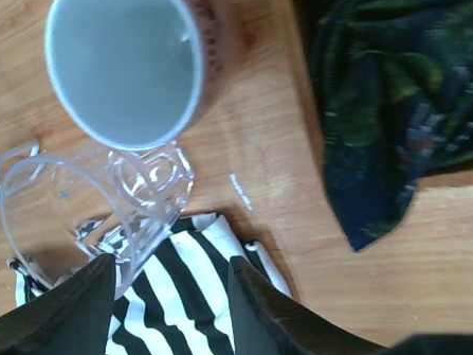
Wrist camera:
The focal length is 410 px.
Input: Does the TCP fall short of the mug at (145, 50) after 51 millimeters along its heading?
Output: yes
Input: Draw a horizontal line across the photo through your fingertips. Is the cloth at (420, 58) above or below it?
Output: The cloth at (420, 58) appears above the fingertips in the photo.
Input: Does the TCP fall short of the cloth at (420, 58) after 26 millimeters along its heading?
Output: yes
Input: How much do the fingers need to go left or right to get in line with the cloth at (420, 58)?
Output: Probably 3.2 inches to the right.
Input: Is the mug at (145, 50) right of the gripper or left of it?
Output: Left, judging by the image.
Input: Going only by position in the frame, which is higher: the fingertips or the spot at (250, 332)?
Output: The fingertips are higher in the frame.
